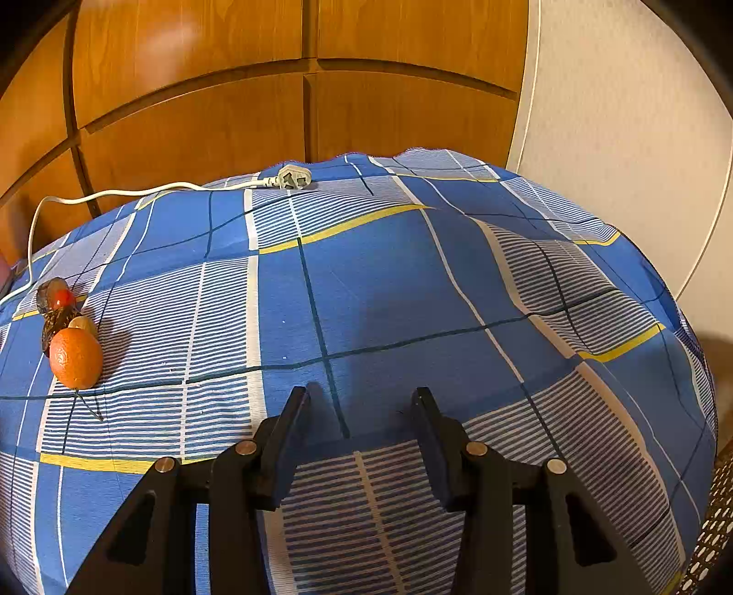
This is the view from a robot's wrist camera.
Find the distance between the point at (239, 377) and the camera. Roughly is fine. Reply in plain English.

Its depth is about 12 centimeters.

More than 6 centimeters between the camera and the point at (229, 401)?

yes

camera to the point at (187, 350) distance pls
Roughly is fine. Reply in plain English.

It's about 13 centimeters away.

